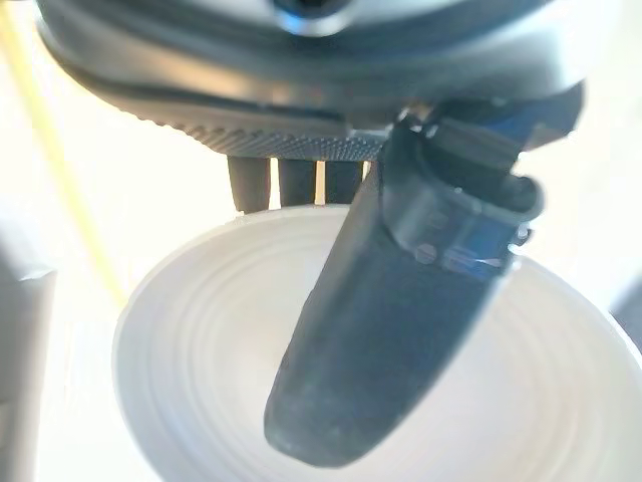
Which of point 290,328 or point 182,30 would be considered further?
point 290,328

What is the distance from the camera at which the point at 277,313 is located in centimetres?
14.9

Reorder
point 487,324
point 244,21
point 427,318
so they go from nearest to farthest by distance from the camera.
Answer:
point 244,21, point 427,318, point 487,324

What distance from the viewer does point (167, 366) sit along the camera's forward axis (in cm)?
14.8

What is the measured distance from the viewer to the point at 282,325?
151 mm

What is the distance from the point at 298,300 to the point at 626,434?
0.143 m

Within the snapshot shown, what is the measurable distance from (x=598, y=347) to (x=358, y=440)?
9.8cm

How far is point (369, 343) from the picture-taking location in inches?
2.71

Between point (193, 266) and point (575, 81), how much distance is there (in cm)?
12.7

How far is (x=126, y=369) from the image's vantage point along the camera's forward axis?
0.136 meters

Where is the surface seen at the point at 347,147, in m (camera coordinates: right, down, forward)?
(0.003, -0.024, 0.069)

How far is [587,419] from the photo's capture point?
0.127 m

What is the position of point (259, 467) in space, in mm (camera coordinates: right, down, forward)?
(-42, 119, 170)

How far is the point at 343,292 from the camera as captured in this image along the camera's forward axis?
6.5cm

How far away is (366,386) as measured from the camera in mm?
75

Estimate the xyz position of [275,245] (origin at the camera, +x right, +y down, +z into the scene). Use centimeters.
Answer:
(-2.4, -0.3, 12.4)

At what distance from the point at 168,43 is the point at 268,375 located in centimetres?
15.6

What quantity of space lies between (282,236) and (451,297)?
75 millimetres

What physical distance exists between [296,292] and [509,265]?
0.096 meters

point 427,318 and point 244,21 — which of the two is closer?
point 244,21

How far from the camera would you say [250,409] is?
0.565 ft

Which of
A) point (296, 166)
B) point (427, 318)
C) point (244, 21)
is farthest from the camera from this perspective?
point (296, 166)

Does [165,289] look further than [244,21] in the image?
Yes
